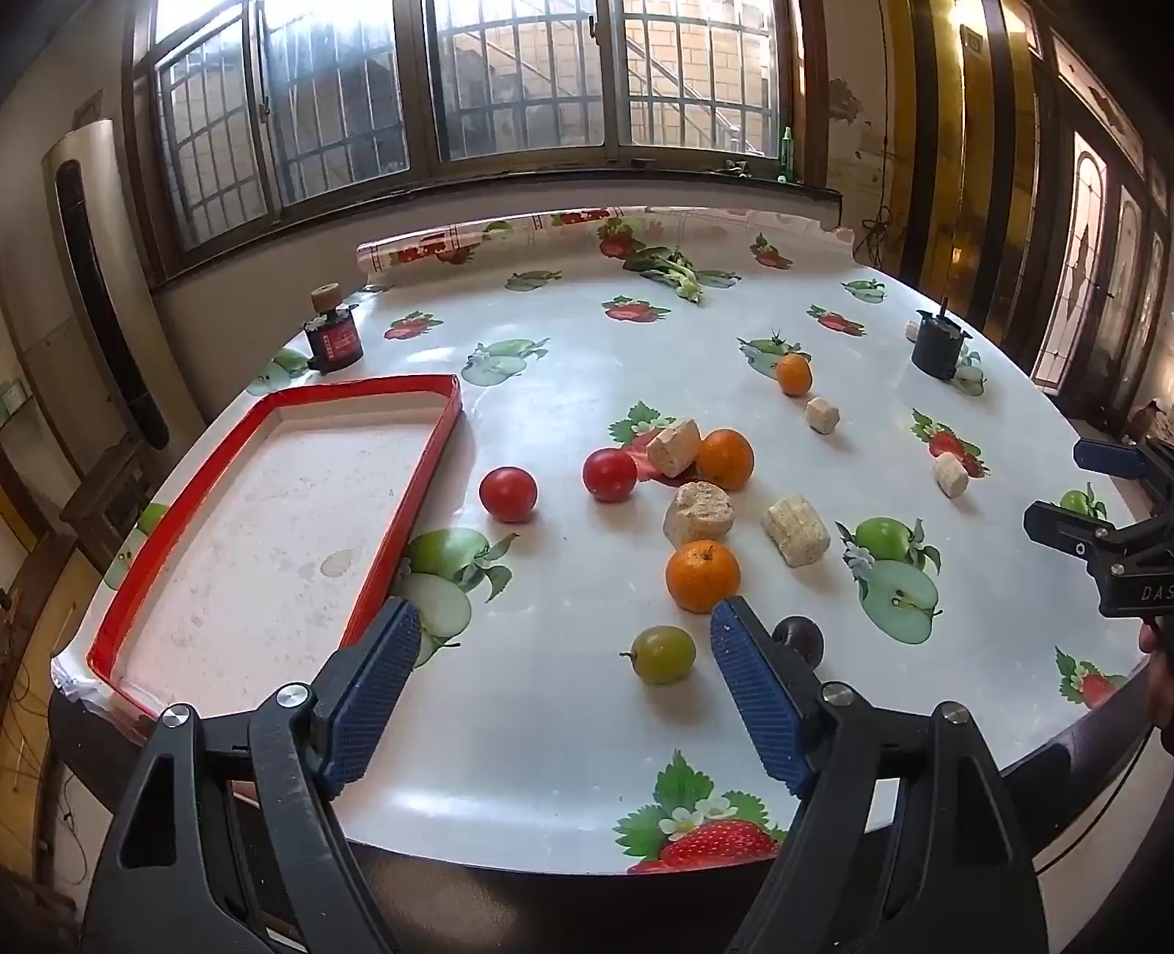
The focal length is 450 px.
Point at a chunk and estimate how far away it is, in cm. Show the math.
Location: (698, 508)
Endpoints: (664, 519), (731, 505)
Apparent size = sqrt((731 - 664)**2 + (519 - 505)**2) = 68 px
Physical size ~ 3.7 cm
Depth = focal length * physical size / apparent size = 450 * 3.7 / 68 = 24.5 cm
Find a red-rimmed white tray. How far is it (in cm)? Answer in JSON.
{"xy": [312, 492], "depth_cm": 29.1}
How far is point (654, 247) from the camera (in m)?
0.670
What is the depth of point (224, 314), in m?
1.406
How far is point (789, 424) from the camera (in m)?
0.319
